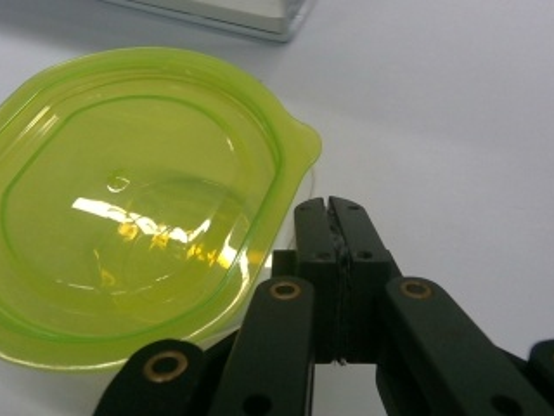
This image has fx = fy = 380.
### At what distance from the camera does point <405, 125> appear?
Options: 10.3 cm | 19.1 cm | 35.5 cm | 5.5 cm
19.1 cm

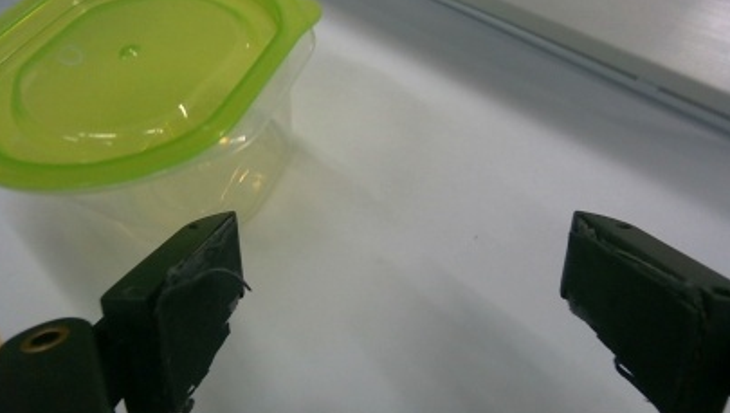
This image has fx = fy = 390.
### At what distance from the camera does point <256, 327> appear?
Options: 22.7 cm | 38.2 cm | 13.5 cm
13.5 cm

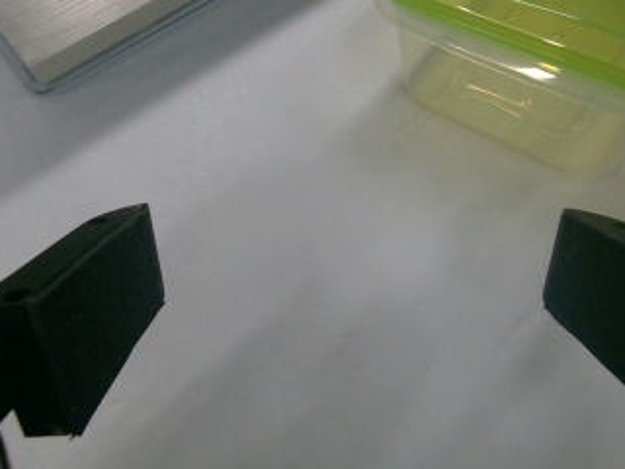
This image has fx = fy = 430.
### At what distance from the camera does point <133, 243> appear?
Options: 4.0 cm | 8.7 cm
8.7 cm

